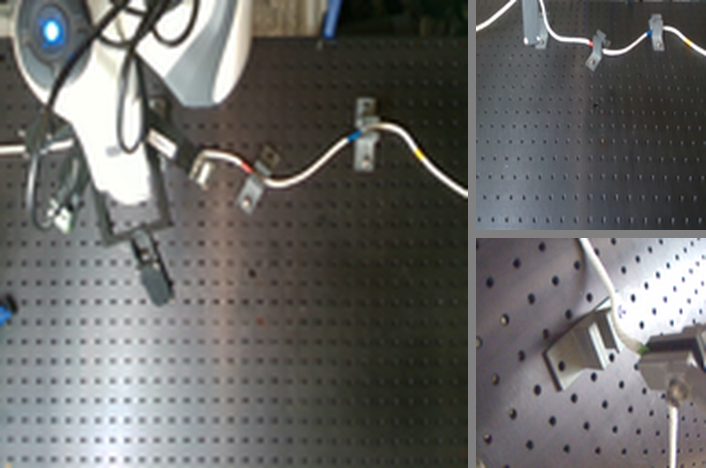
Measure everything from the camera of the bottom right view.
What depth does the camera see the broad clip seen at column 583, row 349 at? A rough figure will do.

About 19 centimetres.

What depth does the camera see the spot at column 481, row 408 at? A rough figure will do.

About 15 centimetres.

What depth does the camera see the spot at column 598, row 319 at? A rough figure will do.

About 19 centimetres.

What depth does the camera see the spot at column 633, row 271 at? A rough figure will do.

About 23 centimetres.

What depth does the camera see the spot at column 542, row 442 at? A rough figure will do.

About 18 centimetres.

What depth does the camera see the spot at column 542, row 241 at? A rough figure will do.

About 18 centimetres.

